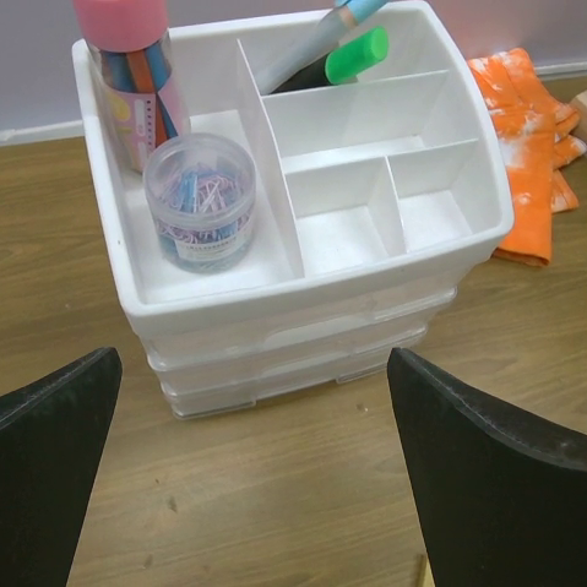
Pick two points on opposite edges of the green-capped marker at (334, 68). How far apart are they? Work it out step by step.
Real size ≈ 1.8 cm
Endpoints: (327, 56), (342, 82)
Apparent size = √((342 − 327)² + (82 − 56)²) = 30 px
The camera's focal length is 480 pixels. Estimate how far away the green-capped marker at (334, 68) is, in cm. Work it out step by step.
Distance from the camera = focal length × real size / apparent size = 480 × 1.8 / 30 = 28.8 cm
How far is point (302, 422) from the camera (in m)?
0.45
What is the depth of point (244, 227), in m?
0.27
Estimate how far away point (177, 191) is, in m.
0.25
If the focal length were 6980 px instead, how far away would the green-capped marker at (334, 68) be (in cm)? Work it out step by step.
Distance from the camera = focal length × real size / apparent size = 6980 × 1.8 / 30 = 418.8 cm
